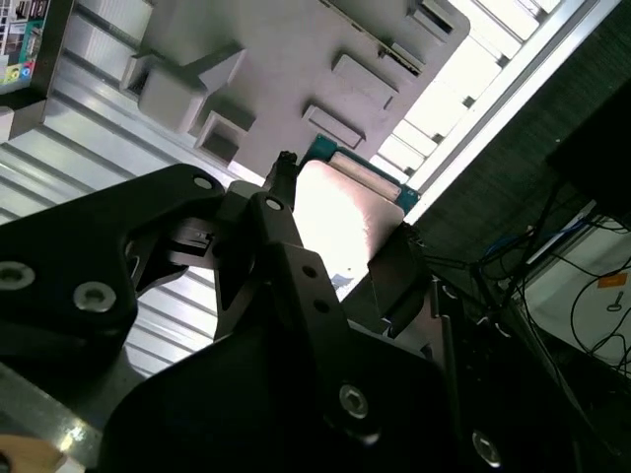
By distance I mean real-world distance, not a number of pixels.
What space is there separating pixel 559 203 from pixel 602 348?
617 mm

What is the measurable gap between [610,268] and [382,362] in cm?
149.7

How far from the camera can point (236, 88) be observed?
335mm

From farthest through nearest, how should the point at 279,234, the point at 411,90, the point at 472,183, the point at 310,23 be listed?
the point at 472,183 → the point at 411,90 → the point at 310,23 → the point at 279,234

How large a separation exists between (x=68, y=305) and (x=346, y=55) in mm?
297

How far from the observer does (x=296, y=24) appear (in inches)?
12.10

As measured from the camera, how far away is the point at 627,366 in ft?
4.87

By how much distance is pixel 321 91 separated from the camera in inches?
13.14

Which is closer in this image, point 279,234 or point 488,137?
point 279,234

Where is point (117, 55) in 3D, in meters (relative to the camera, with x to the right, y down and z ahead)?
(-0.168, -0.153, 0.331)

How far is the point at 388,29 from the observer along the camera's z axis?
306 millimetres

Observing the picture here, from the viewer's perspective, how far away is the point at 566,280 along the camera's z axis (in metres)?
1.28

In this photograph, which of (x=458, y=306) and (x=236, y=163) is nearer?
(x=458, y=306)

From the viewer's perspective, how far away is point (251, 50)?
1.048 ft

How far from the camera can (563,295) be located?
1.31 metres

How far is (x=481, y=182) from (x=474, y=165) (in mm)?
69

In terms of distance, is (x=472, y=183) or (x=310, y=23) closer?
(x=310, y=23)

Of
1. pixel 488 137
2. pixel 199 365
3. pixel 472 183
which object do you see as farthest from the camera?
pixel 472 183

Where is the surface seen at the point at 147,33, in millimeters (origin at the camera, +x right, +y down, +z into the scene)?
(-136, -165, 316)

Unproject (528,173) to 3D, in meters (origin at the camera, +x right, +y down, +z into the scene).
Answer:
(0.687, -0.194, 1.240)

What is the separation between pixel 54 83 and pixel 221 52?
0.592 ft

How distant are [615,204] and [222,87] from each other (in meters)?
1.07

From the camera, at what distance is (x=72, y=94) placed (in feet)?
1.15
